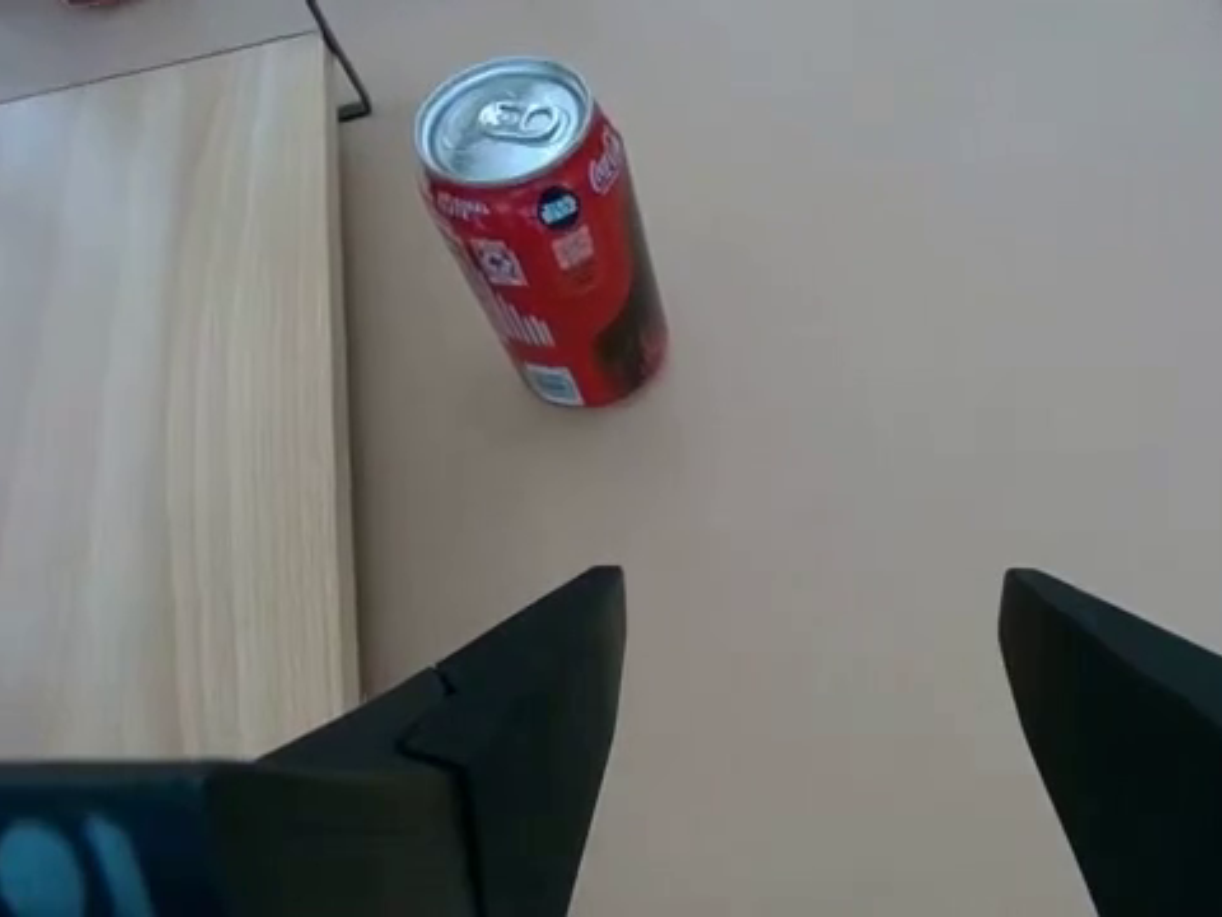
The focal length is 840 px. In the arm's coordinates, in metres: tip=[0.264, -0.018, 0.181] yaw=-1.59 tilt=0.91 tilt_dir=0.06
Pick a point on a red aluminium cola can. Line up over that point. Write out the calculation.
Red aluminium cola can: pixel (530, 187)
Where the gripper would land: (824, 808)
Error right in the picture ~ -0.074 m
Error up in the picture ~ 0.147 m
Picture right, in the arm's axes = (cos(yaw), sin(yaw)) = (cos(-1.59), sin(-1.59)) = (-0.019, -1.000)
Picture up, in the arm's axes = (-sin(yaw), cos(yaw)) = (1.000, -0.019)
Move = error right * picture right + error up * picture up = -0.074 * (-0.019, -1.000) + 0.147 * (1.000, -0.019) = (0.148, 0.071) m
Target = tip + move = (0.264, -0.018) + (0.148, 0.071) = (0.412, 0.053) m
Distance to move = sqrt(0.148**2 + 0.071**2) = 0.164 m
Lined up before the move (within 0.02 m)? 0.164 >= 0.02, so no
